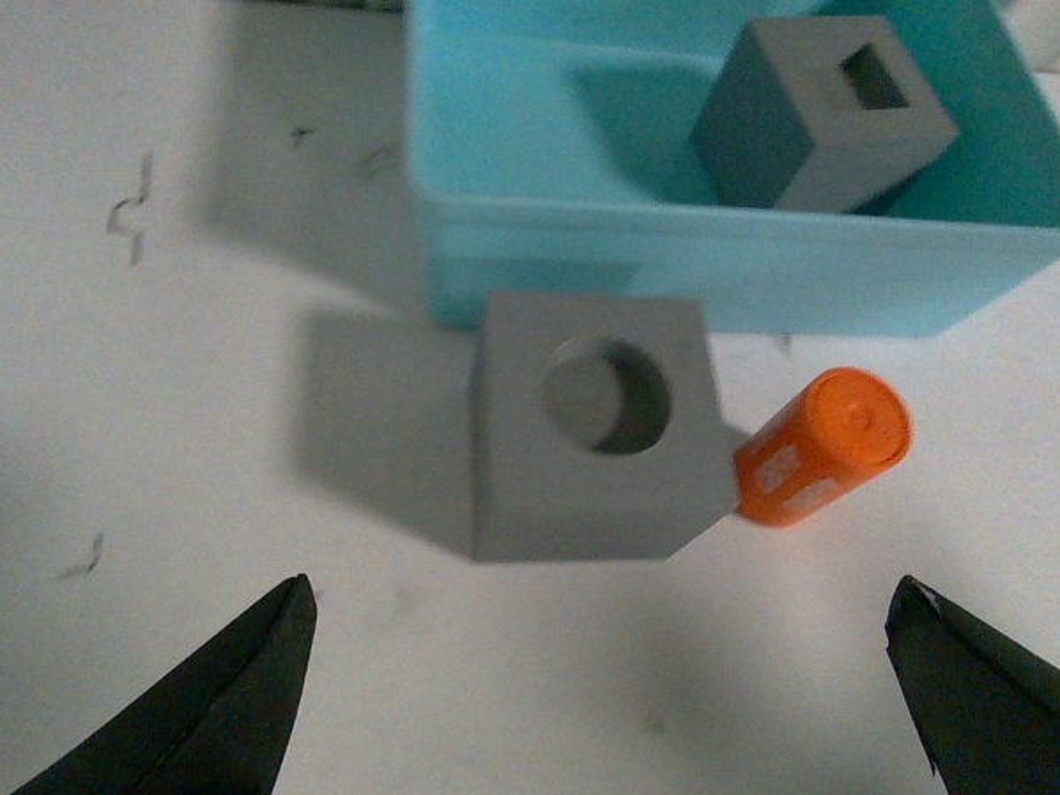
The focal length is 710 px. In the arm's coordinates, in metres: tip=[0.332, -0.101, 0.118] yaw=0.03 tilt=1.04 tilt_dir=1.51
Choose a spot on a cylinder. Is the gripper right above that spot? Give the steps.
Cylinder: at (820, 445)
Going straight down, the gripper lands at: (453, 736)
Offset right in the picture ≈ 0.128 m
Offset up in the picture ≈ 0.099 m
Picture right, in the arm's axes = (cos(yaw), sin(yaw)) = (cos(0.03), sin(0.03)) = (1.000, 0.030)
Picture up, in the arm's axes = (-sin(yaw), cos(yaw)) = (-0.030, 1.000)
Move = offset right · picture right + offset up · picture up = 0.128 · (1.000, 0.030) + 0.099 · (-0.030, 1.000) = (0.125, 0.103) m
Goal = tip + move = (0.332, -0.101) + (0.125, 0.103) = (0.457, 0.002) m
Distance to move = √(0.125² + 0.103²) = 0.162 m
Lined up (within 0.02 m)? 0.162 ≥ 0.02, so no
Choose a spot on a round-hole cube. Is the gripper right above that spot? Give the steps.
Round-hole cube: at (591, 427)
Going straight down, the gripper lands at: (453, 736)
Offset right in the picture ≈ 0.039 m
Offset up in the picture ≈ 0.103 m
Picture right, in the arm's axes = (cos(yaw), sin(yaw)) = (cos(0.03), sin(0.03)) = (1.000, 0.030)
Picture up, in the arm's axes = (-sin(yaw), cos(yaw)) = (-0.030, 1.000)
Move = offset right · picture right + offset up · picture up = 0.039 · (1.000, 0.030) + 0.103 · (-0.030, 1.000) = (0.036, 0.104) m
Goal = tip + move = (0.332, -0.101) + (0.036, 0.104) = (0.368, 0.003) m
Distance to move = √(0.036² + 0.104²) = 0.110 m
Lined up (within 0.02 m)? 0.110 ≥ 0.02, so no
